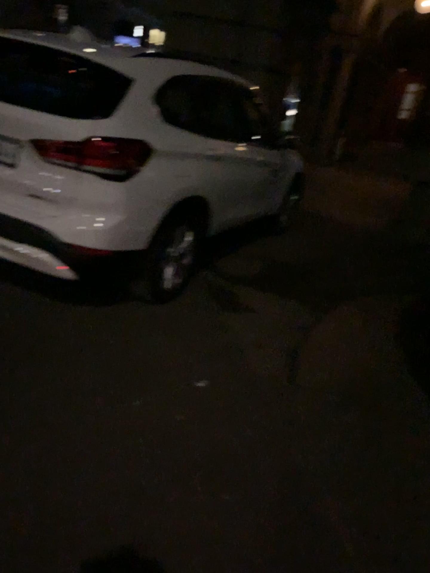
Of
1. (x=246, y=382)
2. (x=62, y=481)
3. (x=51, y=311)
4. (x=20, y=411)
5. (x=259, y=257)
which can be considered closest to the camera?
(x=62, y=481)

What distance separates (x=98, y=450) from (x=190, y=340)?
105 cm

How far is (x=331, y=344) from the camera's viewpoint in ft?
10.2

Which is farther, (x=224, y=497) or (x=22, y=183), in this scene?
(x=22, y=183)

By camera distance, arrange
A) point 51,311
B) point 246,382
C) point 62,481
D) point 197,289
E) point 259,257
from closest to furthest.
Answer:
point 62,481 → point 246,382 → point 51,311 → point 197,289 → point 259,257

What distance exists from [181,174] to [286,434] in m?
1.54

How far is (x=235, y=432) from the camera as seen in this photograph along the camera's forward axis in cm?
212

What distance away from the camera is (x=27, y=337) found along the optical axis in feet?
8.03

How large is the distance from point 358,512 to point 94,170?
1975 mm

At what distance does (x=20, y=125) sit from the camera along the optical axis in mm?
2498

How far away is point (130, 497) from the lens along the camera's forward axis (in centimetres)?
168

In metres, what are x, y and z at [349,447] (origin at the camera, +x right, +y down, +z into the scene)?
(0.61, 0.76, 2.18)

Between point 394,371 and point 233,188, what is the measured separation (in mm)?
1629

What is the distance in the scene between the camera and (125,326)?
9.14 ft

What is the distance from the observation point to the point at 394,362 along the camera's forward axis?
3.03m

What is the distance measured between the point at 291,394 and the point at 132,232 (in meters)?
1.19

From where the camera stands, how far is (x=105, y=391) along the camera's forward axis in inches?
86.2

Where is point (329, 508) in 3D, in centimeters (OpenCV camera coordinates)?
(44, 87, 183)

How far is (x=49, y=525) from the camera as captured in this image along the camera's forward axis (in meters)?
1.52

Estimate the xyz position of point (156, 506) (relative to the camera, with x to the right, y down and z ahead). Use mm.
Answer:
(-200, 784, 1666)

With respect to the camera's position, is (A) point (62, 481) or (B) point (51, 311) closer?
(A) point (62, 481)

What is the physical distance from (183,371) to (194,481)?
0.74 metres

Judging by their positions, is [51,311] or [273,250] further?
[273,250]
